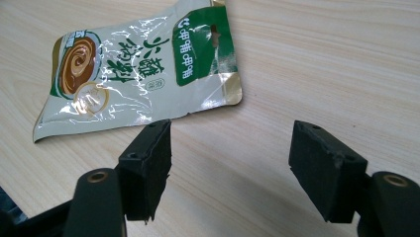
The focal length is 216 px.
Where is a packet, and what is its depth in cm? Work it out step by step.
Position in the image: (143, 69)
Opposite edges: (51, 84), (232, 48)
Size in the image = √((232 − 51)² + (84 − 48)²) = 185 px
Real size ≈ 15.6 cm
Depth = focal length × real size / size in the image = 216 × 15.6 / 185 = 18.2 cm
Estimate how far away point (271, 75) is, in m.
0.161
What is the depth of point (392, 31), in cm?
15.5
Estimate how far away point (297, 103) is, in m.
0.147
